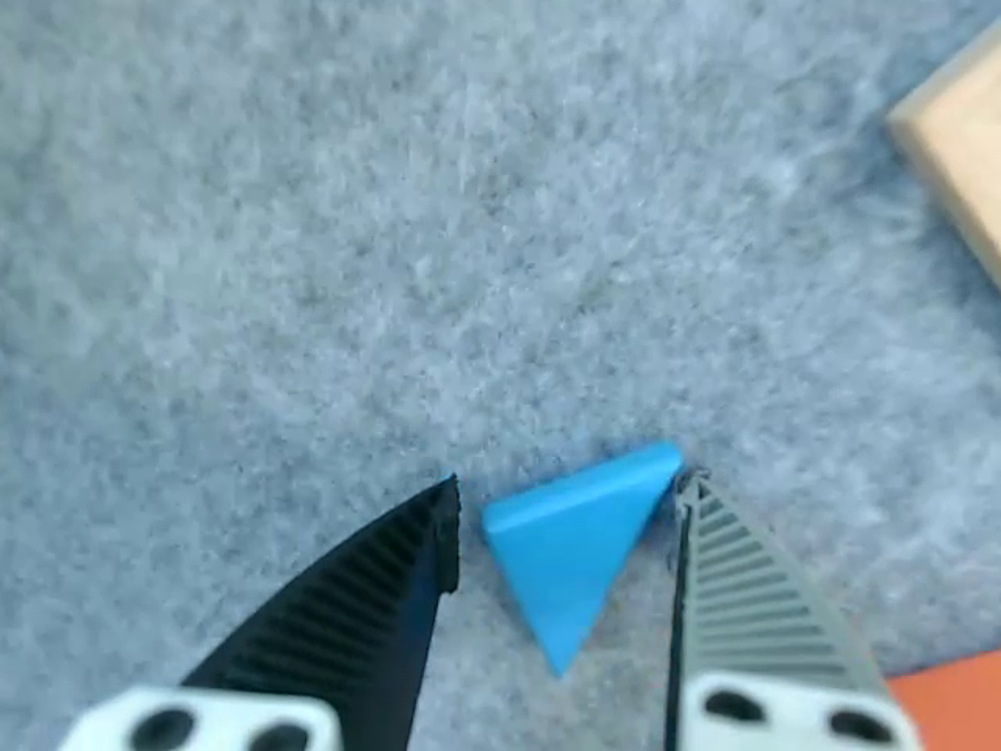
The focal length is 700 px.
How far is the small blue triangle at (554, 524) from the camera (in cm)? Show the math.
Actual size ≈ 2.2 cm
Endpoints: (507, 497), (623, 564)
Size in pixels = √((623 - 507)² + (564 - 497)²) = 134 px
Depth = focal length · actual size / size in pixels = 700 · 2.2 / 134 = 11.5 cm
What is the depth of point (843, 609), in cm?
12.8
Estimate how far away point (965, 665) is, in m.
0.125
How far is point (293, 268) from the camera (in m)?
0.108
